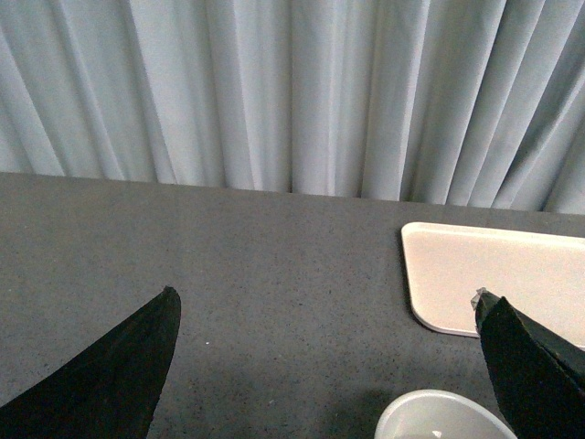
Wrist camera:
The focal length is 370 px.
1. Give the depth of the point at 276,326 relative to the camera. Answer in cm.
41.3 cm
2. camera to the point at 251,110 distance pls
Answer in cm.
63.0 cm
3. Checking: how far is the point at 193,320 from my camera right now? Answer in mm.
419 mm
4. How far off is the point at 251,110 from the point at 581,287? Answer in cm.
55.1 cm
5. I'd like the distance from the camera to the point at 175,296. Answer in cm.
9.7 cm
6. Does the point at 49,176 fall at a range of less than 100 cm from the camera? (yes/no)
yes
